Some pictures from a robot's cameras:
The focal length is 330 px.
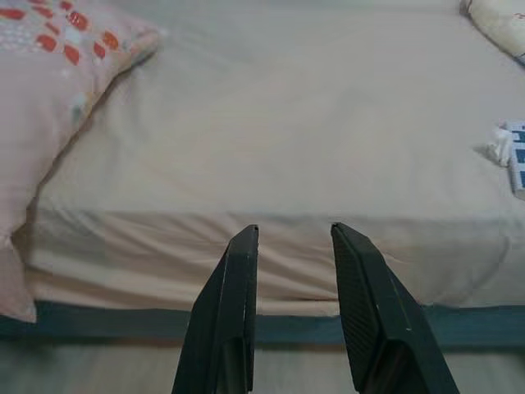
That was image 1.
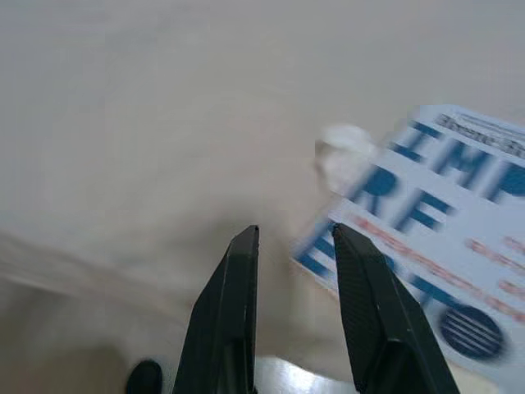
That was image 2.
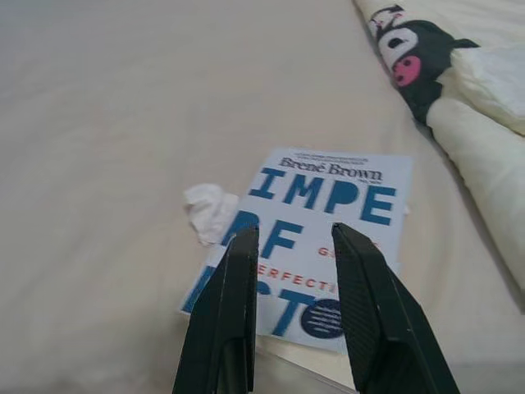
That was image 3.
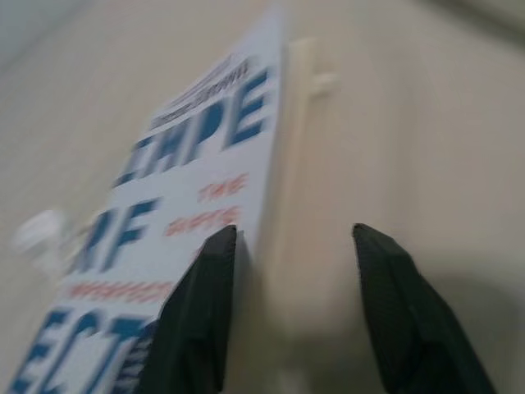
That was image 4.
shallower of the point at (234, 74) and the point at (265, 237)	the point at (265, 237)
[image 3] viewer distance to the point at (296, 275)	254 mm
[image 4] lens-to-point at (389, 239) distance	94 mm
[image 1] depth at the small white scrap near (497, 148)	480 mm
